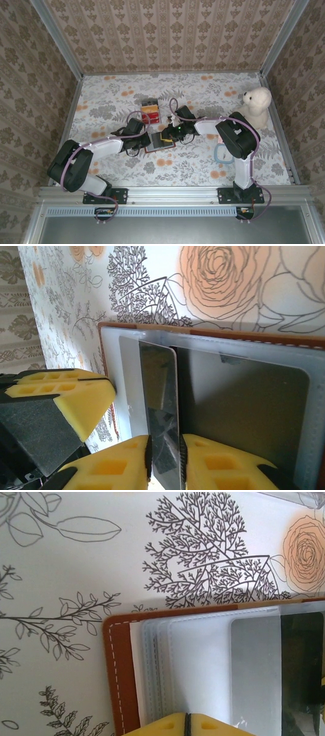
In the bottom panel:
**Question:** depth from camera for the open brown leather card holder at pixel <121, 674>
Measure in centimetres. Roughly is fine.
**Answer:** 9 cm.

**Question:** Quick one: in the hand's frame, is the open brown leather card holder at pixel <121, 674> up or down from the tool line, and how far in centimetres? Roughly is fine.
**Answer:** Up: 2 cm.

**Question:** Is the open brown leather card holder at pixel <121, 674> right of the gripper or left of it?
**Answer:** Left.

